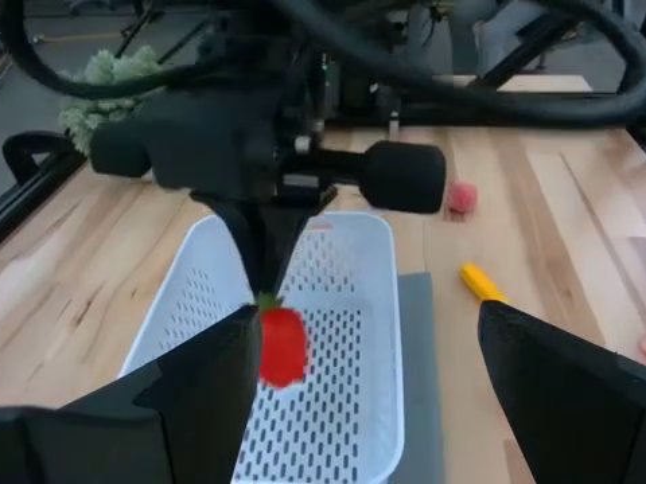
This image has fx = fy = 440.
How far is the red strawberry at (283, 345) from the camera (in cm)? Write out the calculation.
Actual size ≈ 4.2 cm
Edges: (283, 308), (283, 386)
Size in the image = 386 − 308 = 78 px
Distance = focal length × actual size / size in the image = 440 × 4.2 / 78 = 23.7 cm
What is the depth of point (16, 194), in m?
0.510
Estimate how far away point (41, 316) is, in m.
0.383
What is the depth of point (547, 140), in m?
0.565
